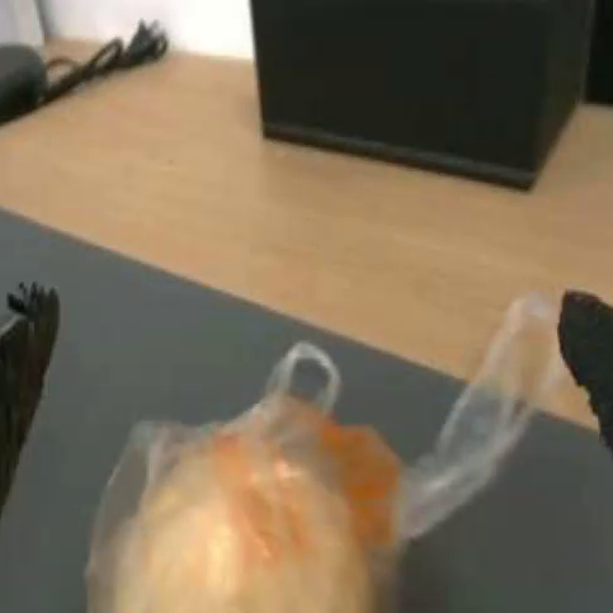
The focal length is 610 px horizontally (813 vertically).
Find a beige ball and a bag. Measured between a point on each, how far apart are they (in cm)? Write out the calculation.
Beige ball: pixel (244, 599), depth ≈ 13.6 cm
Bag: pixel (251, 532), depth ≈ 14.2 cm
Offset in the image plane ≈ 1.0 cm
Depth offset = 14.2 − 13.6 = 0.6 cm
Total distance = √(offset in the image plane² + depth offset²) = √(1.0² + 0.6²) = 1.2 cm
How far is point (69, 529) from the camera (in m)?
0.22
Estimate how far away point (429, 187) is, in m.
0.35
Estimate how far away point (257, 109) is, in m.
0.48
